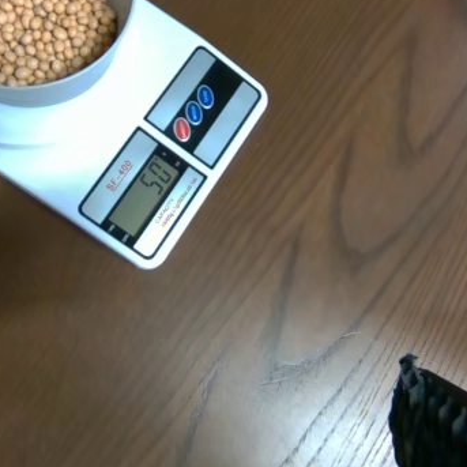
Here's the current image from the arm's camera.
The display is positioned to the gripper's left.
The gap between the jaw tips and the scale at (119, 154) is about 206 millimetres.
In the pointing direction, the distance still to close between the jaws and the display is 195 millimetres.
